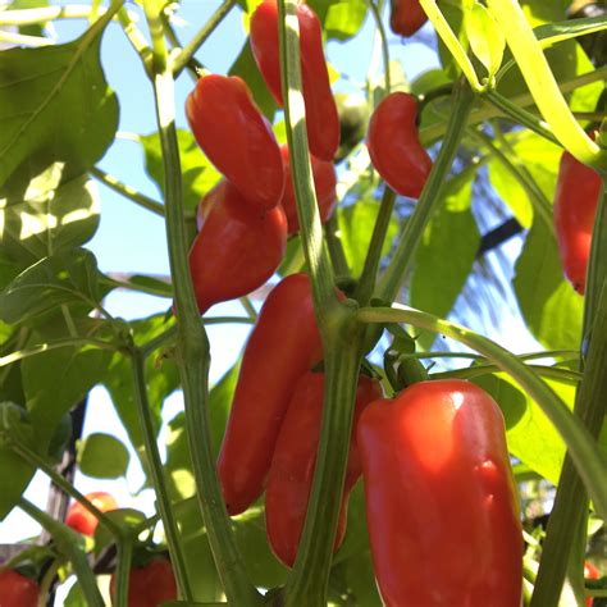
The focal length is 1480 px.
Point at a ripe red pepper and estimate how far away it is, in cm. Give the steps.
Position in the image: (267, 388)
Opposite edges: (231, 514), (302, 273)
Size in pixels = √((302 - 231)² + (514 - 273)²) = 251 px
Real size ≈ 9.2 cm
Distance = focal length × real size / size in pixels = 1480 × 9.2 / 251 = 54.2 cm
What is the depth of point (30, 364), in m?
0.687
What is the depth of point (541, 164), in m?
0.800
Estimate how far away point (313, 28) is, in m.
0.595
